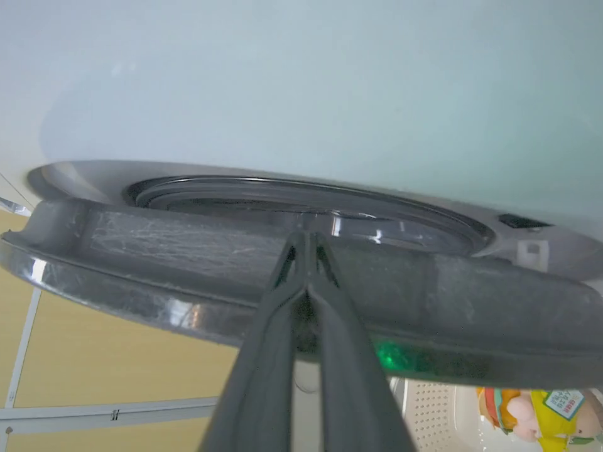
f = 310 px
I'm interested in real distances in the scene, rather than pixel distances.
distance from the spot at pixel (467,398) to the spot at pixel (449,412) is roughly 4.8 centimeters
The camera is separated from the spot at pixel (438,395) by 61.2 centimeters.
The z-distance from the camera to the spot at pixel (433,403) is 60.6 centimeters.
Depth-wise, the spot at pixel (467,398) exceeds the spot at pixel (549,429) by 17.8 centimeters.
Seen from the camera, the spot at pixel (577,400) lies at a depth of 39.7 centimeters.
The distance between the lens and the spot at pixel (449,412) is 61.7 centimeters.
The vector from the spot at pixel (577,400) to the spot at pixel (549,429) has a length of 6.5 centimeters.
The segment joining the spot at pixel (433,403) and the spot at pixel (438,395) has a length of 1.7 centimeters.
